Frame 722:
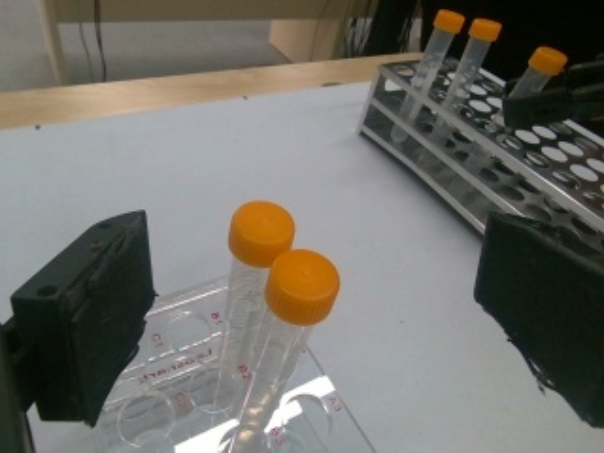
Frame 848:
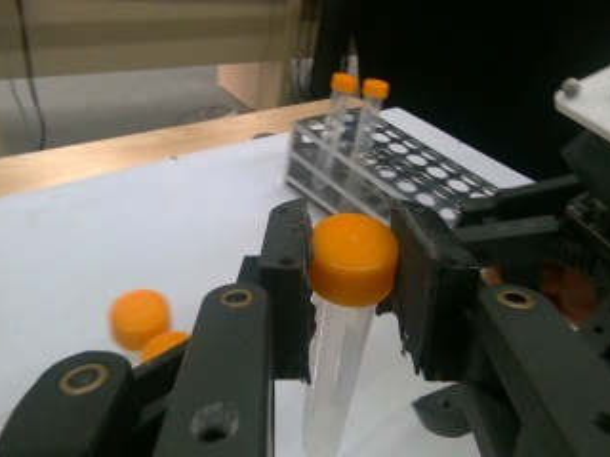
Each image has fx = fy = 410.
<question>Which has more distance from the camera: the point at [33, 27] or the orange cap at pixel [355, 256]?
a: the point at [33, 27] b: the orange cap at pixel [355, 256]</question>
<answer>a: the point at [33, 27]</answer>
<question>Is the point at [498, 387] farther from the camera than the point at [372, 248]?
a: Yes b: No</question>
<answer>b: No</answer>
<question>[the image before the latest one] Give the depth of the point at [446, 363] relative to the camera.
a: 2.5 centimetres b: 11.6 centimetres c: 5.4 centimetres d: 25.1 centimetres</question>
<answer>d: 25.1 centimetres</answer>
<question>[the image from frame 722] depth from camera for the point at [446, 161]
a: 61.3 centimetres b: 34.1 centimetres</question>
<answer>b: 34.1 centimetres</answer>
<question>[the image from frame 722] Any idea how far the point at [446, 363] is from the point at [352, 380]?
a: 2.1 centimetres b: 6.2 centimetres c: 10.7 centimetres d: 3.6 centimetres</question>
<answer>b: 6.2 centimetres</answer>
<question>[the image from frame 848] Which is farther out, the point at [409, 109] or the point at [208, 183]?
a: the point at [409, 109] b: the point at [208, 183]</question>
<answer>a: the point at [409, 109]</answer>
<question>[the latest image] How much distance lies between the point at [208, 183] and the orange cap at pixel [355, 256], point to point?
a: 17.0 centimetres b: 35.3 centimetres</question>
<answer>b: 35.3 centimetres</answer>
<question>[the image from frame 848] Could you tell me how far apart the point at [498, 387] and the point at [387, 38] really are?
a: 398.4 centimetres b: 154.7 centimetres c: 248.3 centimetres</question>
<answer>b: 154.7 centimetres</answer>
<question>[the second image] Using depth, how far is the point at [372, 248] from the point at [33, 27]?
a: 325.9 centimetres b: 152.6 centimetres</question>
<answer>b: 152.6 centimetres</answer>
